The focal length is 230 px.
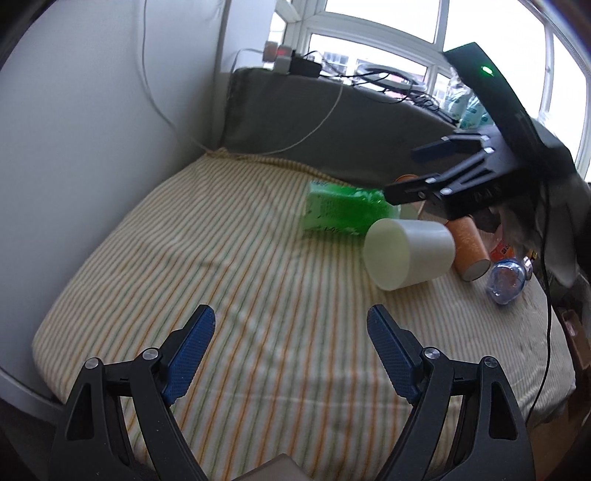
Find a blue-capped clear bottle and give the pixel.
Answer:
(506,278)

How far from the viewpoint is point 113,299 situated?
15.8cm

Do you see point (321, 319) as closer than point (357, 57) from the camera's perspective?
Yes

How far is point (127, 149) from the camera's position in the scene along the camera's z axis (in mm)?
253

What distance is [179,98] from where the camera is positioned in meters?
0.321

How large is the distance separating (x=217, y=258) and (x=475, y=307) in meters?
0.330

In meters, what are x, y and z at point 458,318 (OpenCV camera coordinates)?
(0.197, 0.085, 0.206)

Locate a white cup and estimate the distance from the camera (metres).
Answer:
(408,254), 0.186 metres

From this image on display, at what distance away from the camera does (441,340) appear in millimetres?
181

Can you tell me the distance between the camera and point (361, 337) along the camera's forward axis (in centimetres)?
17.9

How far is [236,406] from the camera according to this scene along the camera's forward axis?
0.400 ft

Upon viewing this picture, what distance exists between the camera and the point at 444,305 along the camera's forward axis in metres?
0.221

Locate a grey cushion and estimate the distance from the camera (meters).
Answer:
[332, 122], 0.395 meters

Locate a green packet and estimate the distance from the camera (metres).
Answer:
(340,211), 0.259 metres

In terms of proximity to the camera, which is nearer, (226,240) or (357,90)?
(226,240)

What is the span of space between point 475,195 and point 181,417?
0.230 m

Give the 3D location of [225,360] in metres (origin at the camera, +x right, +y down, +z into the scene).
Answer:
(-0.048, 0.083, 0.146)

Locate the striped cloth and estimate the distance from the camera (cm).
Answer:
(207, 259), 21.8 cm

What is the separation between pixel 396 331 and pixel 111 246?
0.281m

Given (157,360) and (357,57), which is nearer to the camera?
(157,360)

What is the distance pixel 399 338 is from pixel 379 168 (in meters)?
0.426

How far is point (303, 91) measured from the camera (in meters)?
0.374
